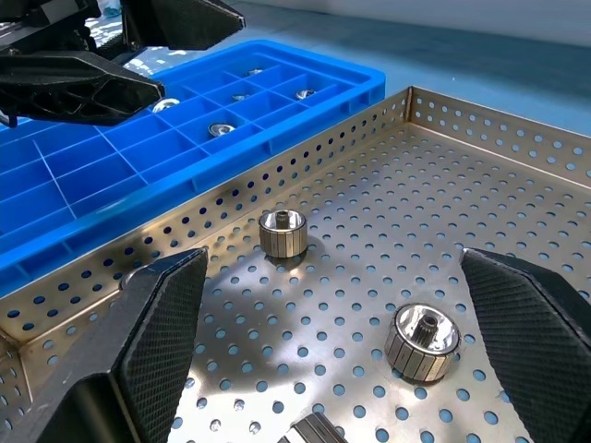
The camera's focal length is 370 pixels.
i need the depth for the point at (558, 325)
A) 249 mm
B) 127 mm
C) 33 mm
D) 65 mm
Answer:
D
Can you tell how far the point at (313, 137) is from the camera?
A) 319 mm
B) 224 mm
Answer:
A
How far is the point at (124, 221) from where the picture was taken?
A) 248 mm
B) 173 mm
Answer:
A
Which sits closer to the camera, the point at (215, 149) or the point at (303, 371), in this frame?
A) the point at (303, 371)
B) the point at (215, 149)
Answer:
A
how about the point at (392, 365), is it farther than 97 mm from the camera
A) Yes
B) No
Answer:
A
